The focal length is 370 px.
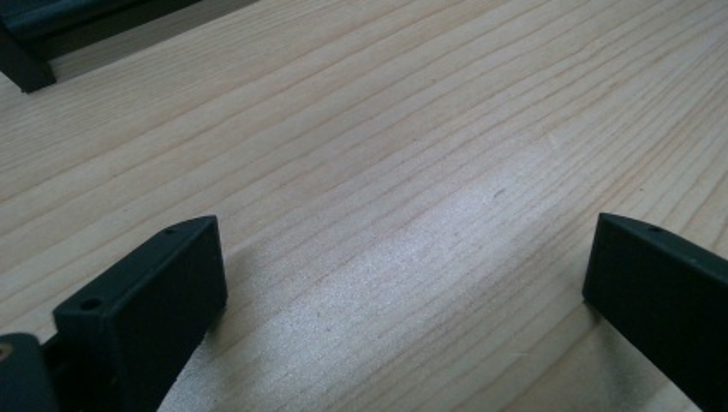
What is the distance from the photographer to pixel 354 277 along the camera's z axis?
106 mm

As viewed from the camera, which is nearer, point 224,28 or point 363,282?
point 363,282

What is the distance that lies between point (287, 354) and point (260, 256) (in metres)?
0.03

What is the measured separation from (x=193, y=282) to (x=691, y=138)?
161mm

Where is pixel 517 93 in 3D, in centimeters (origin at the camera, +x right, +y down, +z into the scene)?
(5.6, -4.2, 13.7)

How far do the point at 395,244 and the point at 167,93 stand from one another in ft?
0.33

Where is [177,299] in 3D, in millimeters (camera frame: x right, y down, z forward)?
(-35, 17, 69)

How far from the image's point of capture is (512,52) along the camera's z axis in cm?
14.6

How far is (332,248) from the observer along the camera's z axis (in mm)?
110

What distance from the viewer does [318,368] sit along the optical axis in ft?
0.31

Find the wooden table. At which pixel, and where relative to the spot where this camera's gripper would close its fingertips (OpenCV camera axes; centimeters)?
[387,129], offset (-0.2, -3.4, 1.6)

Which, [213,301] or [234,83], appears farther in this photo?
[234,83]

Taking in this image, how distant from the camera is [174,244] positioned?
72 millimetres

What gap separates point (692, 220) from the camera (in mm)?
114

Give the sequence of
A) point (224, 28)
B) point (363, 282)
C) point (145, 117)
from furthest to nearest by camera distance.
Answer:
1. point (224, 28)
2. point (145, 117)
3. point (363, 282)

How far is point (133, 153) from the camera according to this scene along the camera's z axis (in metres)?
0.12

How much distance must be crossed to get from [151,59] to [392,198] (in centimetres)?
11.0

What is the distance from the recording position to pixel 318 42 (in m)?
0.15
